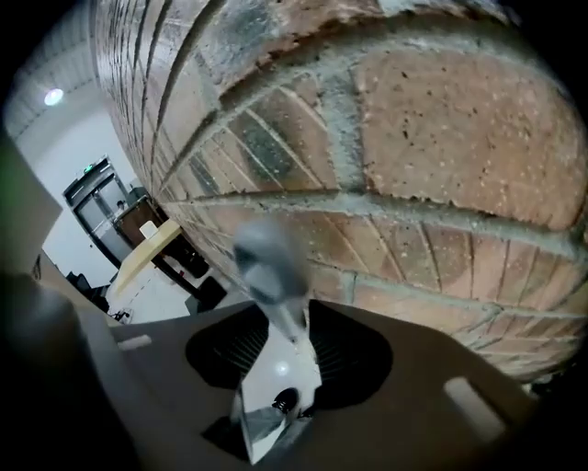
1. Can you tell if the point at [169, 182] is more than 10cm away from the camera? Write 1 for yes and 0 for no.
1
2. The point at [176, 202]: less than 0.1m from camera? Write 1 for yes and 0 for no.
0
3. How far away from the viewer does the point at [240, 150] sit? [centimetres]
Around 7.6cm.
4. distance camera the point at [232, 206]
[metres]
0.132m from the camera.
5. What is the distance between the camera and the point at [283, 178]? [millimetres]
I'd estimate 75mm.
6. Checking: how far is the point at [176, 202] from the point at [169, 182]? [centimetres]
Approximately 10.4cm.
